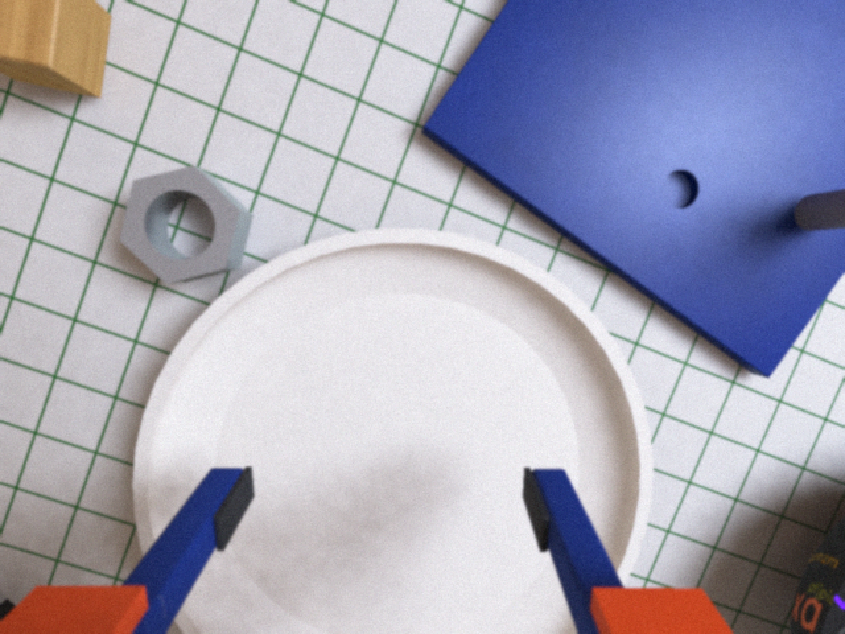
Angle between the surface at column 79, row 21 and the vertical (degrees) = 0
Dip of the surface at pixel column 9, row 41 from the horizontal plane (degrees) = 0
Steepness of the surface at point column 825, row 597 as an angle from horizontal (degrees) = 81
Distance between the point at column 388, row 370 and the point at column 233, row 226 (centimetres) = 7
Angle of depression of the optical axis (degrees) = 83
